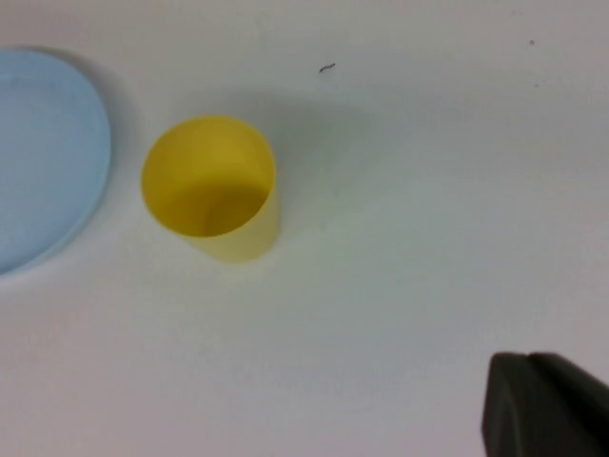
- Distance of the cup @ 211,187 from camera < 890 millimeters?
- yes
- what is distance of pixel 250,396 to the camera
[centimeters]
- 35.8 centimeters
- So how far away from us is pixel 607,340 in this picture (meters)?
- 0.363 meters
